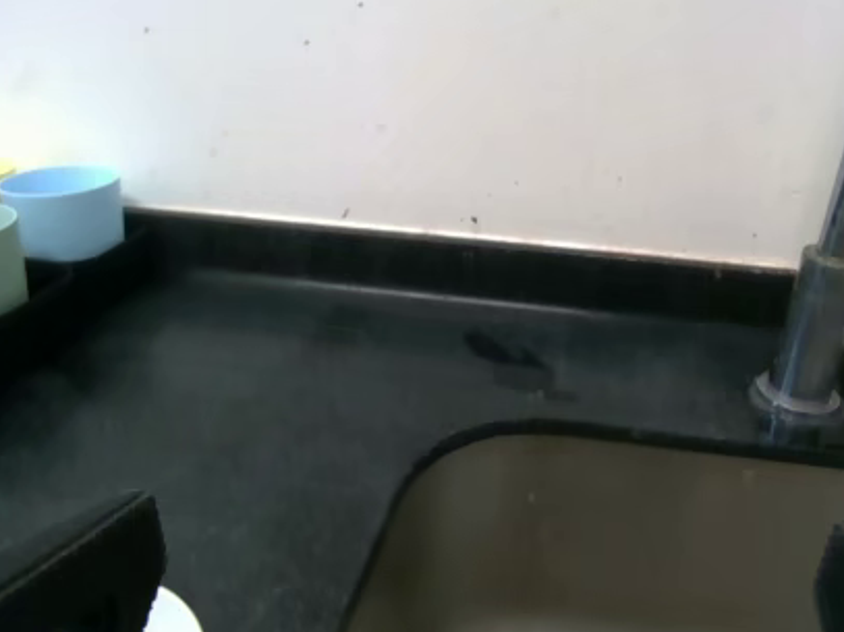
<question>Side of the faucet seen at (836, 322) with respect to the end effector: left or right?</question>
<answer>right</answer>
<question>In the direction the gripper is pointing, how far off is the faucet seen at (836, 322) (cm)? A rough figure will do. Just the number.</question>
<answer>27</answer>
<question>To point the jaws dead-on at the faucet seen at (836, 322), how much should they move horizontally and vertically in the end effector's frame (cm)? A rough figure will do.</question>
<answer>right: 19, then down: 11</answer>
